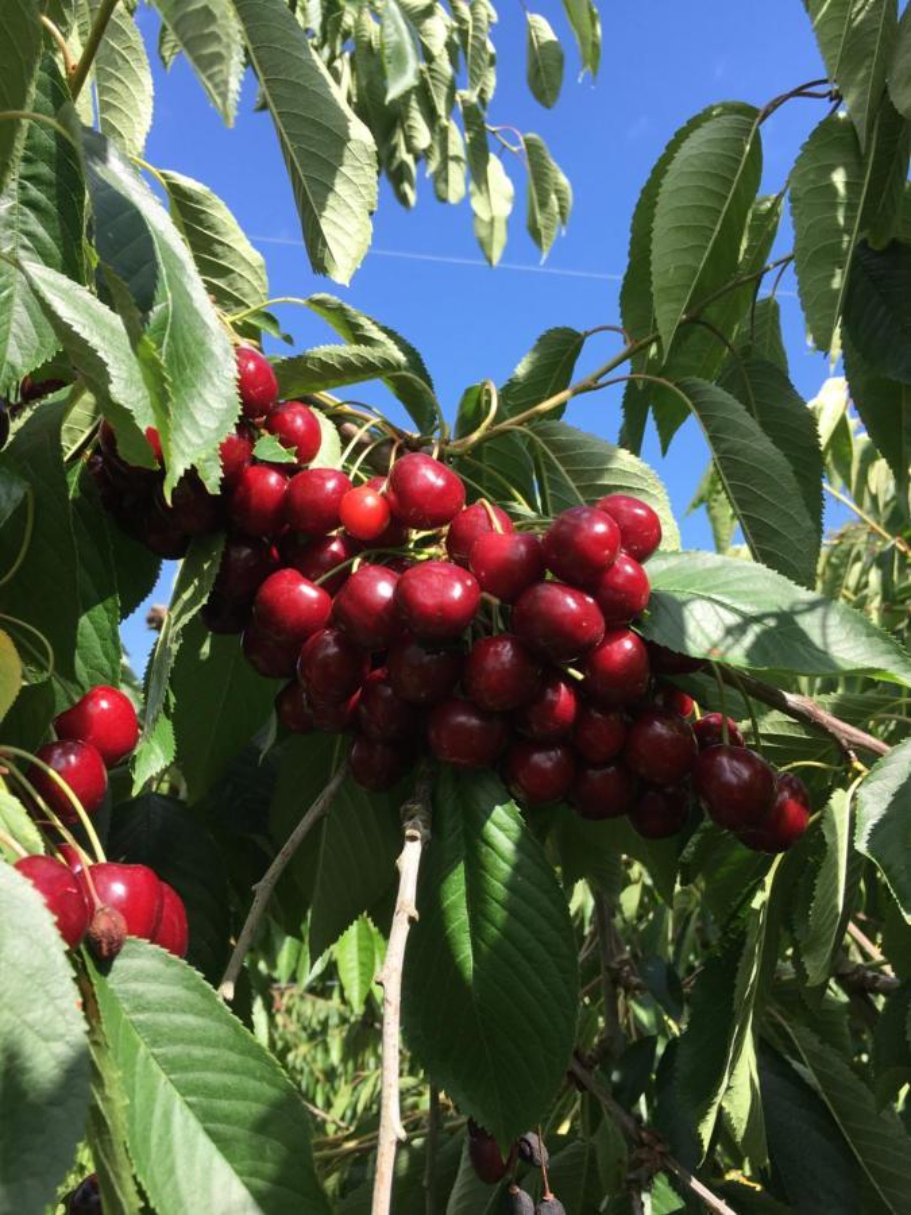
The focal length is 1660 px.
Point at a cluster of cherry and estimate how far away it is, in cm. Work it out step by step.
Location: (70, 868)
Endpoints: (73, 706), (116, 952)
Apparent size = sqrt((116 - 73)**2 + (952 - 706)**2) = 250 px
Actual size ~ 7.3 cm
Depth = focal length * actual size / apparent size = 1660 * 7.3 / 250 = 48.5 cm
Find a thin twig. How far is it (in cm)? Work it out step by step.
Location: (273, 879)
Endpoints: (219, 992), (346, 760)
Apparent size = sqrt((346 - 219)**2 + (992 - 760)**2) = 264 px
Actual size ~ 8.0 cm
Depth = focal length * actual size / apparent size = 1660 * 8.0 / 264 = 50.3 cm
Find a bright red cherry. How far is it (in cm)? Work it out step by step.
Location: (58, 895)
Endpoints: (34, 856), (83, 936)
Apparent size = sqrt((83 - 34)**2 + (936 - 856)**2) = 94 px
Actual size ~ 2.5 cm
Depth = focal length * actual size / apparent size = 1660 * 2.5 / 94 = 44.1 cm
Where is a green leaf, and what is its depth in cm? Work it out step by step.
Location: (489, 960)
Endpoints: (473, 774), (505, 1141)
Apparent size = sqrt((505 - 473)**2 + (1141 - 774)**2) = 368 px
Actual size ~ 12.0 cm
Depth = focal length * actual size / apparent size = 1660 * 12.0 / 368 = 54.1 cm
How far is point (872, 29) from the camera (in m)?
0.659
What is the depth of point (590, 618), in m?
0.524
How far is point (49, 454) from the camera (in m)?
0.590
